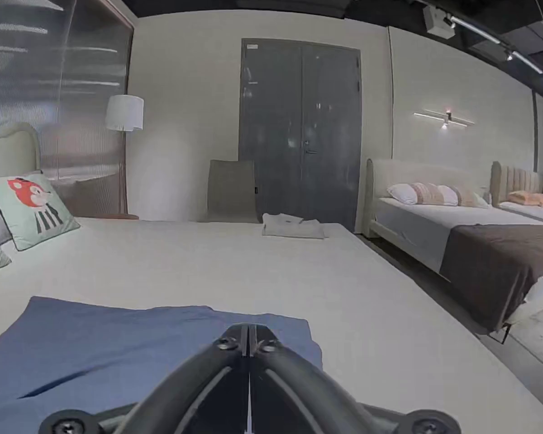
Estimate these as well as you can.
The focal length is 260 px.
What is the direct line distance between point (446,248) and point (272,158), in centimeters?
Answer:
Roughly 200.1 cm
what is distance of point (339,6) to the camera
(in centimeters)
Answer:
Roughly 230.3 cm
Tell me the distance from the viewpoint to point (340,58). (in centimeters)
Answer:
Roughly 267.5 cm
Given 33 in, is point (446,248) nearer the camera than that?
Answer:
No
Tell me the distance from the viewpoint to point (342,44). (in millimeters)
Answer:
Roughly 2636 mm
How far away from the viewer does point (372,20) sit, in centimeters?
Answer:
Roughly 258.1 cm
